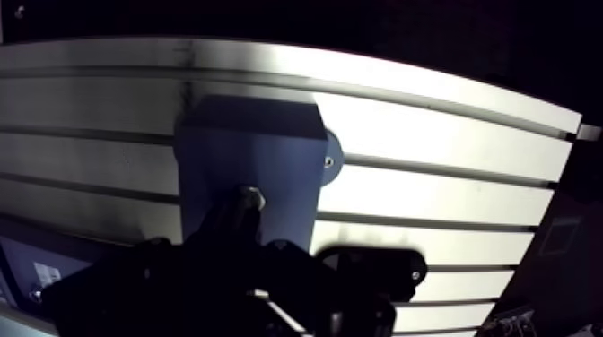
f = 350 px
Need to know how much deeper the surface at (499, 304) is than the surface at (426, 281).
142.8 centimeters.
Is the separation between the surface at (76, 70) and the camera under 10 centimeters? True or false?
false
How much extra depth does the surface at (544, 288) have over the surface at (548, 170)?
Estimated 147.3 centimeters.
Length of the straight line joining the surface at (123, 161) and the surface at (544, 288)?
The distance is about 239.5 centimeters.
